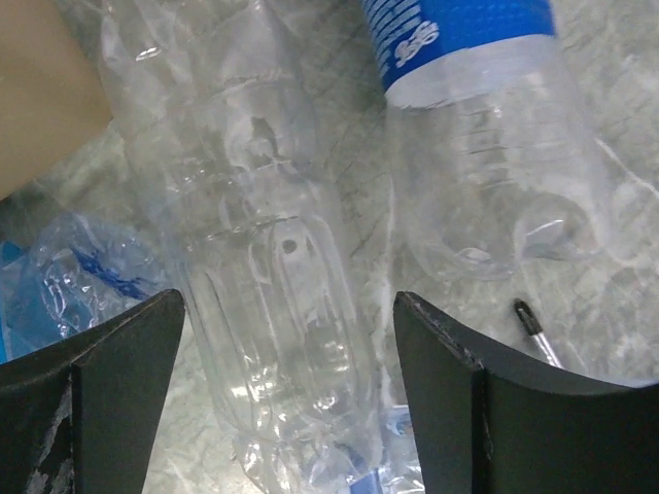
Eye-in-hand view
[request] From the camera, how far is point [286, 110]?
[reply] 178 mm.
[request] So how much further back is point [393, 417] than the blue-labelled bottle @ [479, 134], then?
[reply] 55 mm.
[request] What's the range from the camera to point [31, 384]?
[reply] 70 mm.
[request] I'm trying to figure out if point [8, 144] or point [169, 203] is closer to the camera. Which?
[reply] Point [8, 144].
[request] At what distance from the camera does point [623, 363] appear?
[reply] 189 mm.
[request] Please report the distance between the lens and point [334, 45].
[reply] 177 mm.
